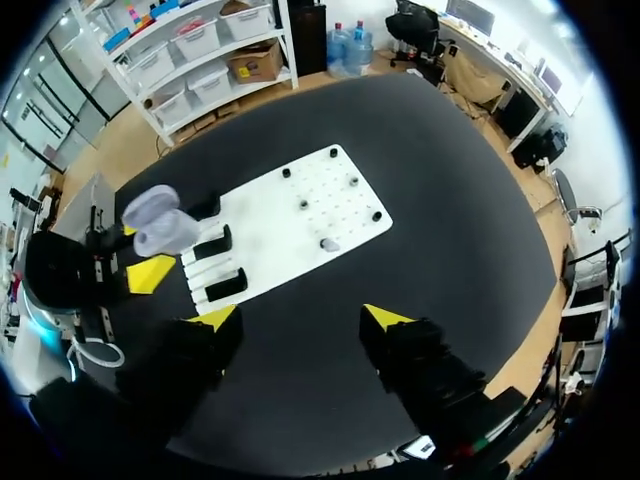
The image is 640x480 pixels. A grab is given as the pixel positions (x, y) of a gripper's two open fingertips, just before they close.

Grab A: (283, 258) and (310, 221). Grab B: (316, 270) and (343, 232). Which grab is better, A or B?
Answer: B

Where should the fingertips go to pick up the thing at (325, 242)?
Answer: [[320, 261], [338, 239]]

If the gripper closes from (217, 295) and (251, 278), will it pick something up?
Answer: No

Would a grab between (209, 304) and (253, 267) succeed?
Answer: Yes

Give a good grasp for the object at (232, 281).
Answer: [[224, 273], [238, 303]]

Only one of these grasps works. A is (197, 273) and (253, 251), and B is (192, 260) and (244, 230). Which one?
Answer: B

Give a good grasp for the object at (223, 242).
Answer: [[214, 235], [223, 262]]

